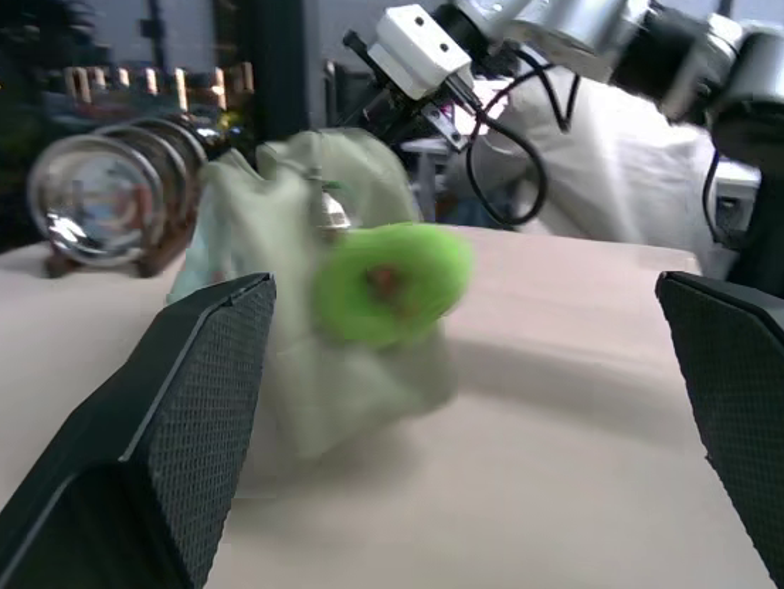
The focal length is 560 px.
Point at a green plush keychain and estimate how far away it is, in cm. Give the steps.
Pixel: (389, 280)
Endpoints: (314, 285), (465, 285)
Size in pixels = 465 - 314 = 151 px
Actual size ~ 7.6 cm
Depth = focal length * actual size / size in pixels = 560 * 7.6 / 151 = 28.2 cm
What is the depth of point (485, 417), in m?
0.364
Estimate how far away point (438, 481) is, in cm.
30.9
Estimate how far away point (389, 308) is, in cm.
28.2
